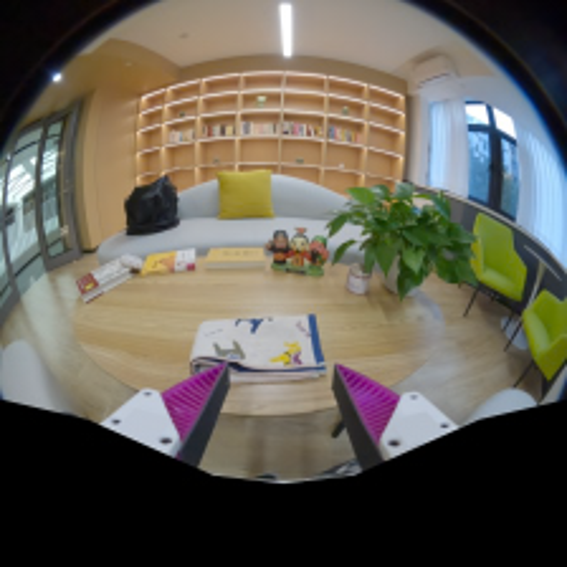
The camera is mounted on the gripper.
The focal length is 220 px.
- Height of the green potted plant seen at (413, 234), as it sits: 31.9cm
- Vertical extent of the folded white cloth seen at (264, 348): 3.6cm
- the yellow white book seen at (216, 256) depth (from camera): 74.2cm
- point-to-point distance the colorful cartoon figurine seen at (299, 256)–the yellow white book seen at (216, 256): 28.7cm
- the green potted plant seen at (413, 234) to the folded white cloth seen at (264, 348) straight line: 41.4cm
